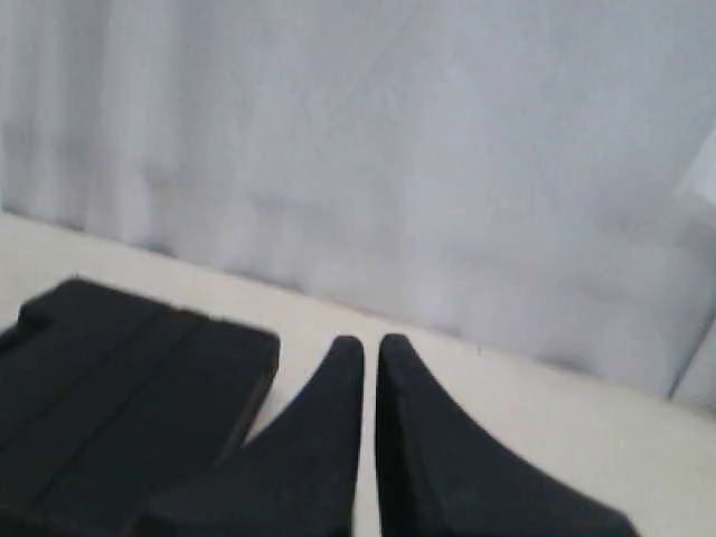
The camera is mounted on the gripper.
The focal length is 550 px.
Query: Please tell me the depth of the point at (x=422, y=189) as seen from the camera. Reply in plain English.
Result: The camera is separated from the point at (x=422, y=189) by 27.4in.
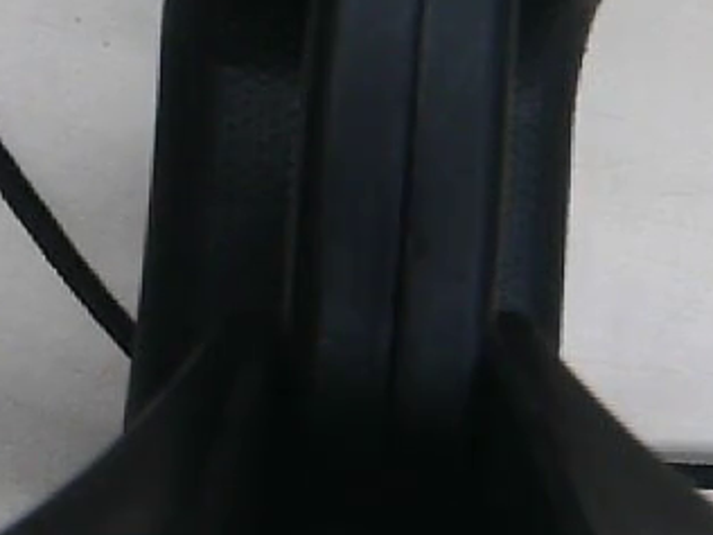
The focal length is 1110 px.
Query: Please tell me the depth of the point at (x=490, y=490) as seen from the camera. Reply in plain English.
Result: The camera is separated from the point at (x=490, y=490) by 4.2in.
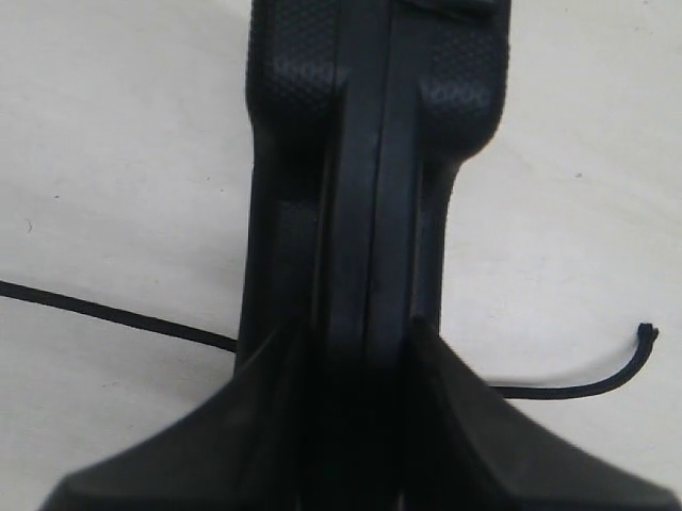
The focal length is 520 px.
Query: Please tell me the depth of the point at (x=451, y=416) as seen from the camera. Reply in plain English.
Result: The camera is separated from the point at (x=451, y=416) by 3.0in.
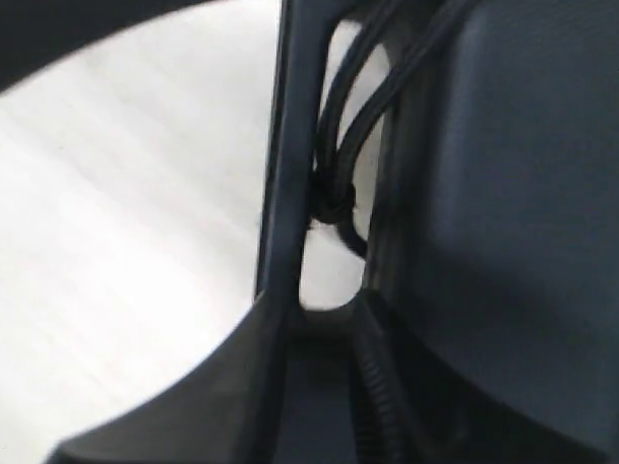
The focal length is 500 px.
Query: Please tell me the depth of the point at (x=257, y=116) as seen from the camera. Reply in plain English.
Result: The camera is separated from the point at (x=257, y=116) by 11.0in.
